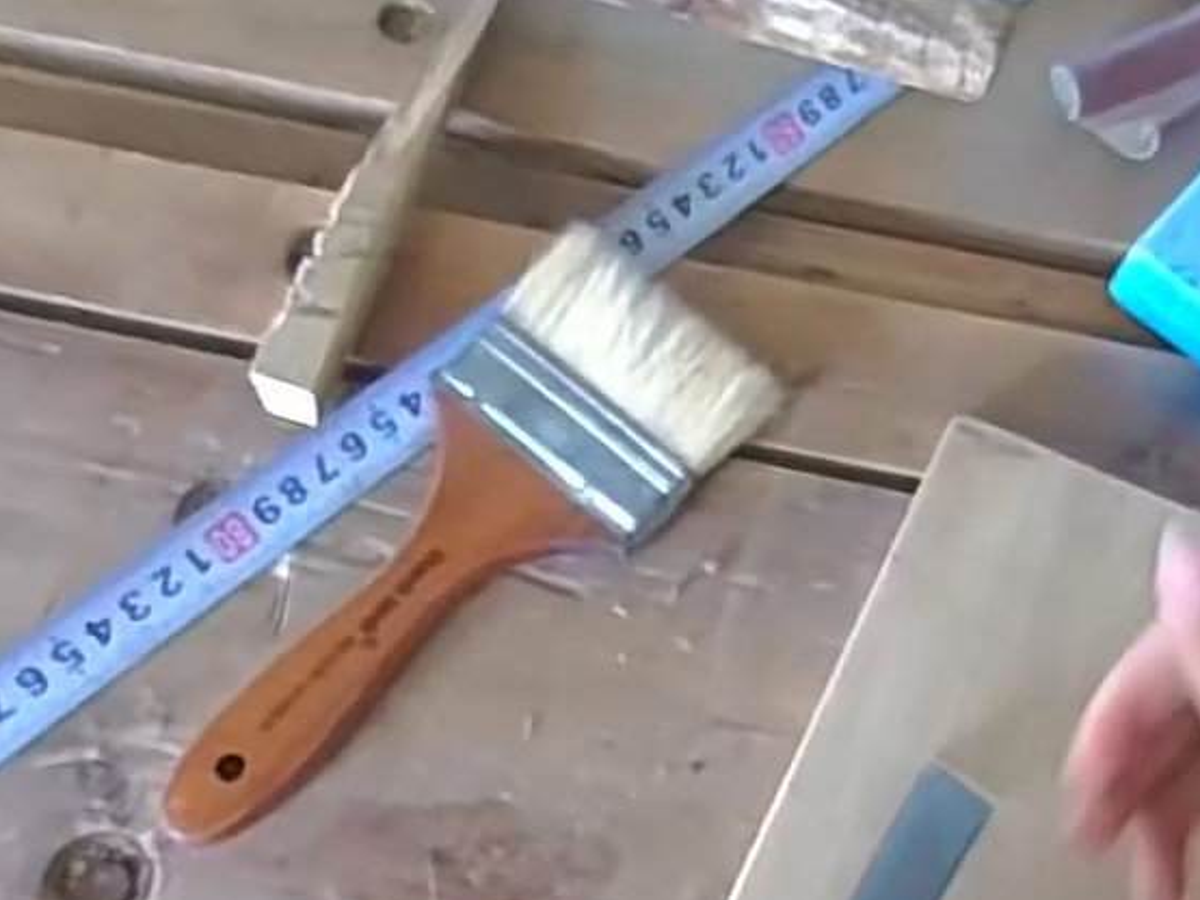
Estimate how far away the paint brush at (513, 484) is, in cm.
34.8
